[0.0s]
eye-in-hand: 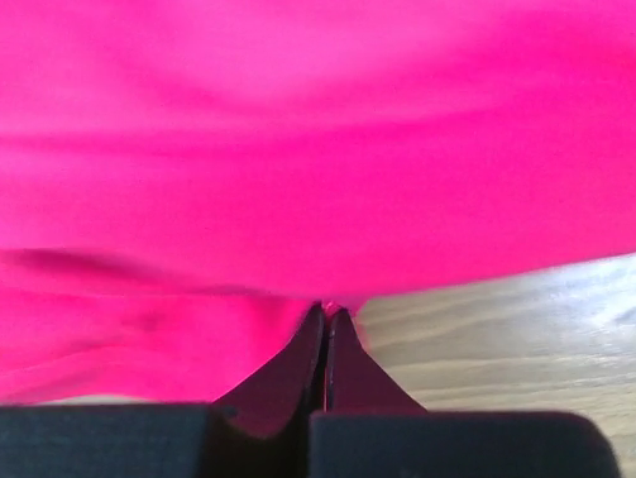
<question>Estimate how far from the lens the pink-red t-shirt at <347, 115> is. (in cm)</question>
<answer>16.5 cm</answer>
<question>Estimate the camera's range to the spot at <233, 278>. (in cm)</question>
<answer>18.3 cm</answer>
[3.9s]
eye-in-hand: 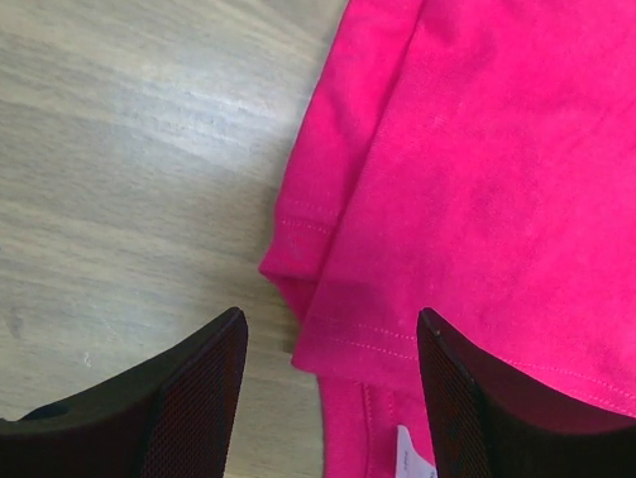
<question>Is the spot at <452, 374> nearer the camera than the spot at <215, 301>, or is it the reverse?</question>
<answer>The spot at <452, 374></answer>
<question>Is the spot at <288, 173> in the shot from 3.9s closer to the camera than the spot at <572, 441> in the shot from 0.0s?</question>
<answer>No</answer>
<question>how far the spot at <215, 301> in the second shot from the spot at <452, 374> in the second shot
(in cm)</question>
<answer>10.4 cm</answer>
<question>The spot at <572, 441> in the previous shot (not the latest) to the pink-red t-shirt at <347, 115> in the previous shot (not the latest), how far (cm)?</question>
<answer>14.4 cm</answer>
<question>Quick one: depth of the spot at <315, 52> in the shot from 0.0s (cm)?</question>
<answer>16.0 cm</answer>
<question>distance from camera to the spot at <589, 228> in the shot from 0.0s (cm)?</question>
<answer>16.1 cm</answer>
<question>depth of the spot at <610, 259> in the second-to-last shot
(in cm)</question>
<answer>16.5 cm</answer>
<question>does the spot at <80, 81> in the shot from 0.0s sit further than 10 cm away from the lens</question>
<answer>Yes</answer>
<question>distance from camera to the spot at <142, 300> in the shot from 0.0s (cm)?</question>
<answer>19.2 cm</answer>
